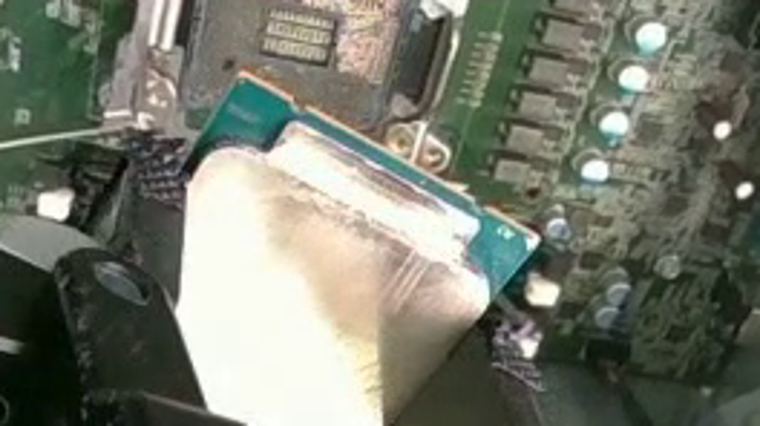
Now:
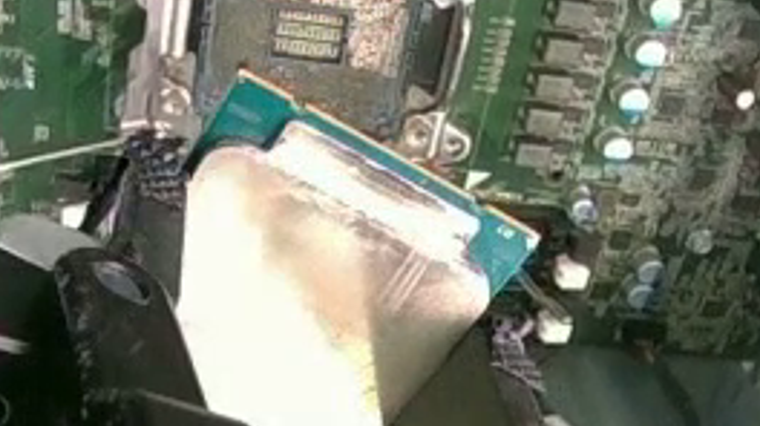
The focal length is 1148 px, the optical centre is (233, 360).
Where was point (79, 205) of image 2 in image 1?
[60, 193]
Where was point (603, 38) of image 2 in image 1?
[587, 60]
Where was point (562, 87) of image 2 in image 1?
[545, 106]
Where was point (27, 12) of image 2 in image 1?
out of view
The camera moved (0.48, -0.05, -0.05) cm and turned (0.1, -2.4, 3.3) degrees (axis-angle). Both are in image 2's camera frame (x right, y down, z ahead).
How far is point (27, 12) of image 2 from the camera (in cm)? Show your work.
Match in image 1: out of view, so can't triangulate
Estimated depth: about 31.1 cm
